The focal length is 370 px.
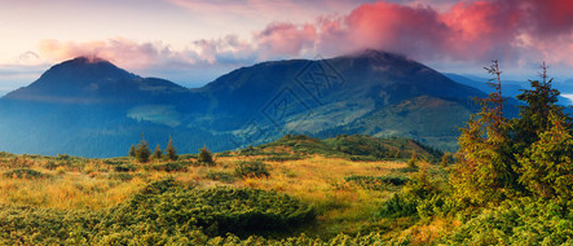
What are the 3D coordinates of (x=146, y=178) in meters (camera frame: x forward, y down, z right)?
(24.27, 3.68, -9.31)

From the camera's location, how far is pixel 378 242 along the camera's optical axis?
9784mm

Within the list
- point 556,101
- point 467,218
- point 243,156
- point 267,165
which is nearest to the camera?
point 467,218

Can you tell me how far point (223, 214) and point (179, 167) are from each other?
18613 millimetres

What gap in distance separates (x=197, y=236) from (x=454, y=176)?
868 cm

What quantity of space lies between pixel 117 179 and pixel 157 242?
46.9ft

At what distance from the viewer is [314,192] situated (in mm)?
20447

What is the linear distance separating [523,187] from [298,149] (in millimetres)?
68614

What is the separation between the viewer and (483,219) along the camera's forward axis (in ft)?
30.3

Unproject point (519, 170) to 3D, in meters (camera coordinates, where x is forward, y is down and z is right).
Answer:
(10.51, 1.31, 6.33)

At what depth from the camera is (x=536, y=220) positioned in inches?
331

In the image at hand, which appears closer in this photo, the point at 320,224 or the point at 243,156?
the point at 320,224

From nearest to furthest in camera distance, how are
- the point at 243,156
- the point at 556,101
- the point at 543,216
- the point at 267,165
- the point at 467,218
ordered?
the point at 543,216
the point at 467,218
the point at 556,101
the point at 267,165
the point at 243,156

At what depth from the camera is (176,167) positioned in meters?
31.1

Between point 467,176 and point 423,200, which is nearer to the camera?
point 467,176

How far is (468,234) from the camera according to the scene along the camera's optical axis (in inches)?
358

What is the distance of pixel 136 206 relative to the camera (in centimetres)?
1509

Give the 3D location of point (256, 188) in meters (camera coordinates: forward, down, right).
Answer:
(21.15, 3.76, -1.75)

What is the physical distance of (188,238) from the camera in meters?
11.4

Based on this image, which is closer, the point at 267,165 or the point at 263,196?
the point at 263,196

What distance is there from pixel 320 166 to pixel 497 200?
31.2 m

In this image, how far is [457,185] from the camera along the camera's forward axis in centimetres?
1197

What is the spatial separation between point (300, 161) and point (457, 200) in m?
38.9
